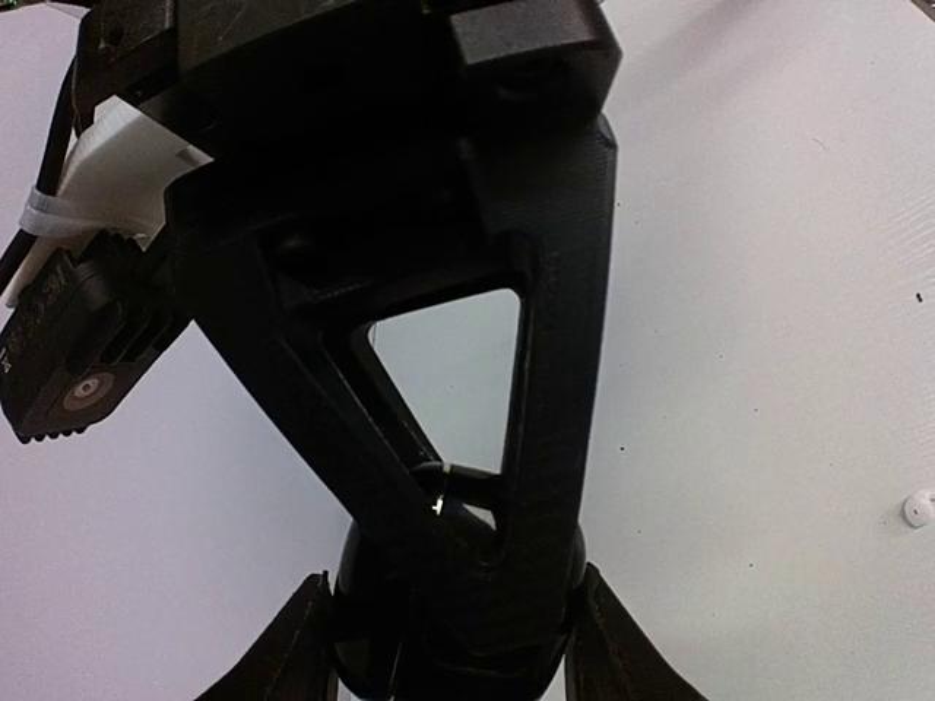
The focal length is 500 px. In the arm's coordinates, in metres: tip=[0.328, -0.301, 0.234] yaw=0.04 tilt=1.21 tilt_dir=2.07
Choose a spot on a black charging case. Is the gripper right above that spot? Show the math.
Black charging case: at (387, 614)
Where the gripper would land: (452, 597)
Offset right in the picture ≈ 0.002 m
Offset up in the picture ≈ -0.004 m
Picture right, in the arm's axes = (cos(yaw), sin(yaw)) = (cos(0.04), sin(0.04)) = (0.999, 0.040)
Picture up, in the arm's axes = (-sin(yaw), cos(yaw)) = (-0.040, 0.999)
Move = offset right × picture right + offset up × picture up = 0.002 × (0.999, 0.040) + (-0.004) × (-0.040, 0.999) = (0.002, -0.004) m
New position = tip + move = (0.328, -0.301) + (0.002, -0.004) = (0.330, -0.305) m
Length of the move = √(0.002² + (-0.004)²) = 0.004 m
Lined up (within 0.02 m)? 0.004 < 0.02, so yes
